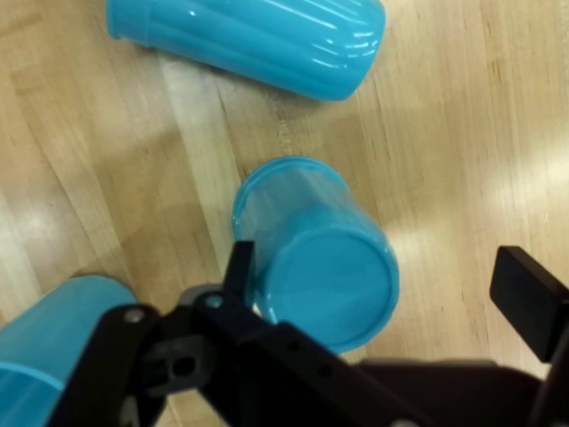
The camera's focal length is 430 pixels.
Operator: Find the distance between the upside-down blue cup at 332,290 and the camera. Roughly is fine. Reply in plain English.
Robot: The depth is 16 cm.
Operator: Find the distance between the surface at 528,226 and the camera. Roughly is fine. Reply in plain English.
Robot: The depth is 29 cm.
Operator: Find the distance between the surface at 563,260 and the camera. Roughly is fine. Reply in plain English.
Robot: The depth is 30 cm.
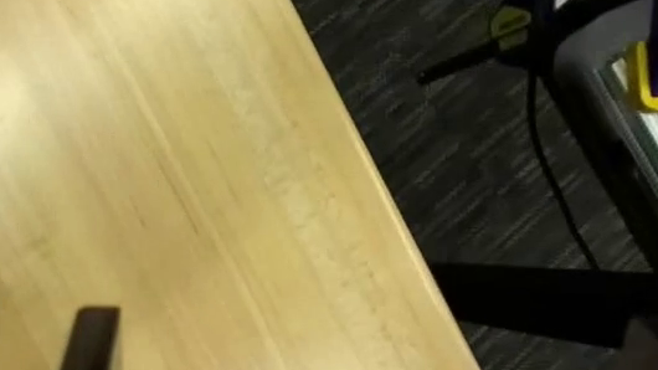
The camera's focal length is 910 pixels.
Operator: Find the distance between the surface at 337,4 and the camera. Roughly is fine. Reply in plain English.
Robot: The depth is 157 cm.
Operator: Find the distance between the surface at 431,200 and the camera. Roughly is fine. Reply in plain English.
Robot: The depth is 160 cm.
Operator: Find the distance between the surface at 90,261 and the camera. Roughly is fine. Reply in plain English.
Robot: The depth is 41 cm.
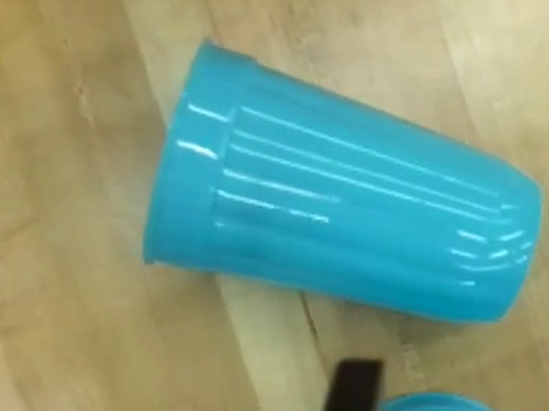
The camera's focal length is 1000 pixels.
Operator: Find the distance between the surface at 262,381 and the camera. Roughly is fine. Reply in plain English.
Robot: The depth is 38 cm.
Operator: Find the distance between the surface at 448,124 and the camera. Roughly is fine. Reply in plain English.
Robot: The depth is 38 cm.
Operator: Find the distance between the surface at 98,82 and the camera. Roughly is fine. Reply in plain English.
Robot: The depth is 39 cm.
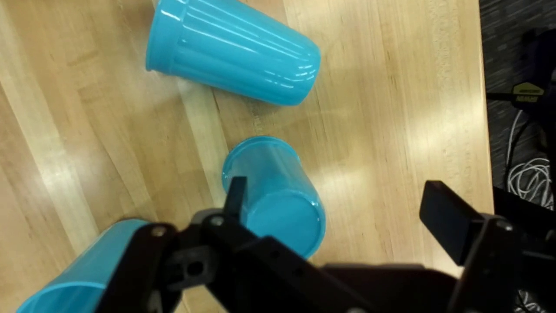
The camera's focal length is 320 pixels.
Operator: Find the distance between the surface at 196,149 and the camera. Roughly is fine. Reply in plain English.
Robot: The depth is 29 cm.
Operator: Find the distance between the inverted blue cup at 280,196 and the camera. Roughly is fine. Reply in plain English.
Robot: The depth is 19 cm.
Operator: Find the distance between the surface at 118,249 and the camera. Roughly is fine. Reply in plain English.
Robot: The depth is 22 cm.
